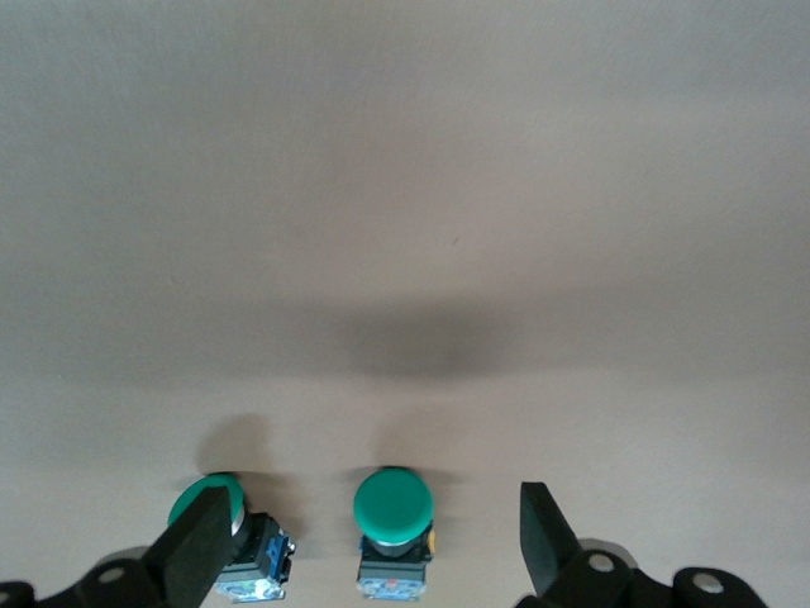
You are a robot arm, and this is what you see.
**Question:** Give the along-axis distance from the fingertip plane to the green button near x=391, y=507.
**Answer:** 6.5 cm.

**Question:** How far should you strafe to line up with the green button near x=391, y=507?
**Answer:** 0.2 cm right to line up with the green button near x=391, y=507.

